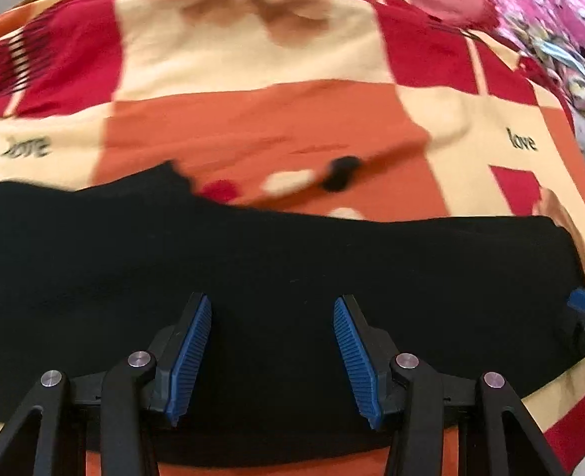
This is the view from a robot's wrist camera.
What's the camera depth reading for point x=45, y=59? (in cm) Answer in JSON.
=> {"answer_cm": 19.8}
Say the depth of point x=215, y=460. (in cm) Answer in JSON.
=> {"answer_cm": 10.2}
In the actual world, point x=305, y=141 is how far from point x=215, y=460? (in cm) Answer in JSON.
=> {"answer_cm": 19.8}
